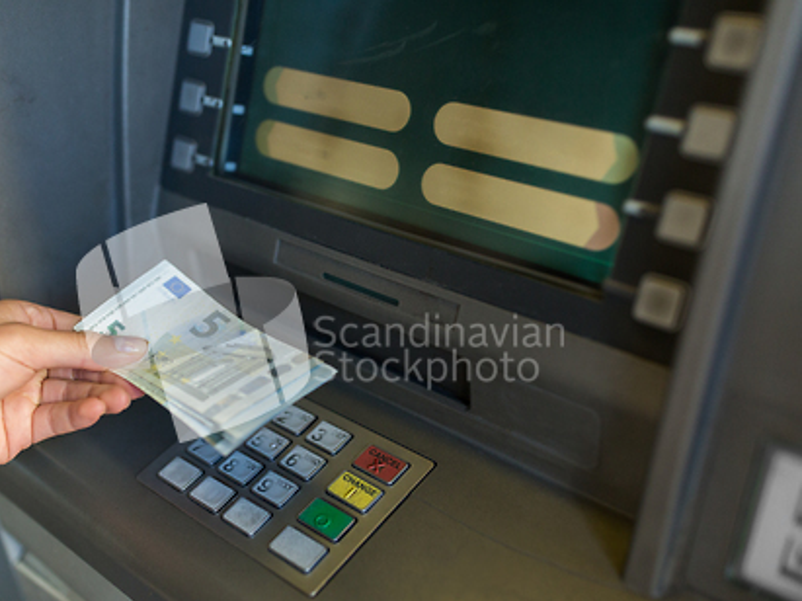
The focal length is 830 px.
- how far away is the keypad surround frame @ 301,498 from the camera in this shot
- Close to 16.0 in.
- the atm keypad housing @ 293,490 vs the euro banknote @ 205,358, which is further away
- Looks like the euro banknote.
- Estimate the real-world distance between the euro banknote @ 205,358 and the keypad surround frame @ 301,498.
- It's about 4.4 in.
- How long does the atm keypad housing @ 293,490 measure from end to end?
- 5.4 in.
